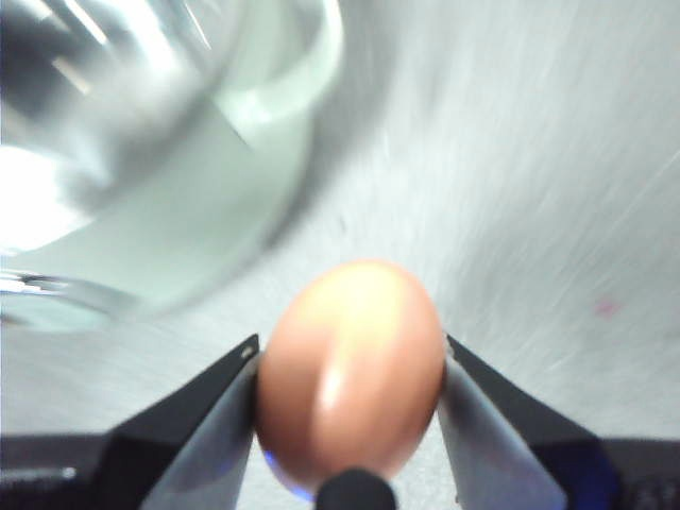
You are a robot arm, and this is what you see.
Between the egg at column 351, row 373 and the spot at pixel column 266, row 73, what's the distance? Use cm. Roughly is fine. 13 centimetres.
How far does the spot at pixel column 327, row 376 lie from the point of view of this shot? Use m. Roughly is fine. 0.11 metres.
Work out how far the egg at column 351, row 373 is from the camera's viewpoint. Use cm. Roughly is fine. 11 centimetres.
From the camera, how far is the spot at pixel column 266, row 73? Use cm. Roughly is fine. 19 centimetres.
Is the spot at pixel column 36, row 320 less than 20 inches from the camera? Yes.
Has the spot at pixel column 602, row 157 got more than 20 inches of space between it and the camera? No.
